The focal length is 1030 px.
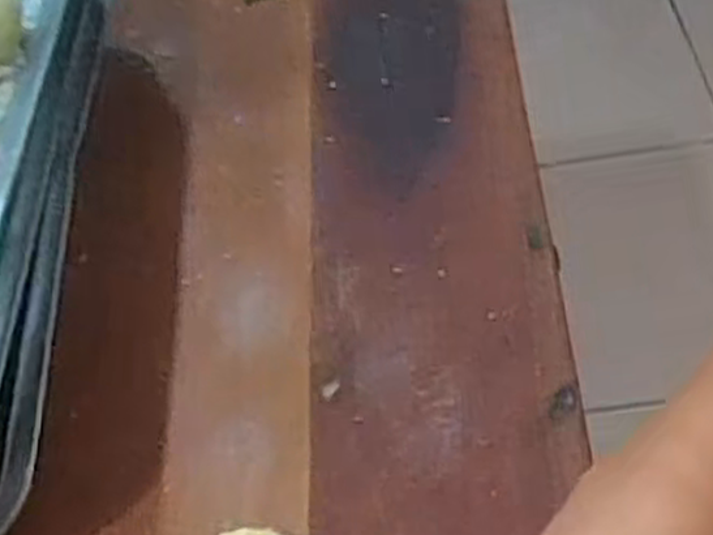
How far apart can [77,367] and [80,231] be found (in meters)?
0.08

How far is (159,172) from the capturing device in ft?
1.81

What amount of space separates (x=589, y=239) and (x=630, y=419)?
44.0 cm

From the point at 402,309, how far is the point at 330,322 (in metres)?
0.04

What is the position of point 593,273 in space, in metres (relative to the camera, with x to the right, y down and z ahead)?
(0.365, 0.009, 1.576)

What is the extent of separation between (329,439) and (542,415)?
0.310 ft

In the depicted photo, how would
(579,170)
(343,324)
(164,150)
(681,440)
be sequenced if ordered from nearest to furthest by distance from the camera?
(681,440) → (343,324) → (164,150) → (579,170)

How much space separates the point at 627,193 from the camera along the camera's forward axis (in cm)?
148.2

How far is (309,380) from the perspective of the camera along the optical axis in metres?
0.48

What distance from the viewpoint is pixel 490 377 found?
1.518ft

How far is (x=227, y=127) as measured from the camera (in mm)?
598

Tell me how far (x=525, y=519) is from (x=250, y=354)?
6.04 inches

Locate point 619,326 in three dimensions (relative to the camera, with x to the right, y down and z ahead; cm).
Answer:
(42.2, 9.5, 163.5)

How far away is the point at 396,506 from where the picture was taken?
1.415 ft

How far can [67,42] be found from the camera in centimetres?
49.3

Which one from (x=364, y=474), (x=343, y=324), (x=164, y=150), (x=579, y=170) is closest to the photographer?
(x=364, y=474)

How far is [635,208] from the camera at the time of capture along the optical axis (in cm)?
148.3

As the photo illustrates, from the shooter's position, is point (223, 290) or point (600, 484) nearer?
point (600, 484)

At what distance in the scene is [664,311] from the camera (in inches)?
64.96

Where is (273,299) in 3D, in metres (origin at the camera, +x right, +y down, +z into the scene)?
(-0.041, 0.016, 0.507)

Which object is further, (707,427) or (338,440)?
(338,440)

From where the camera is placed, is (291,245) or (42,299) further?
(291,245)

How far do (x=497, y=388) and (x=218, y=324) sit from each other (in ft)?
0.45
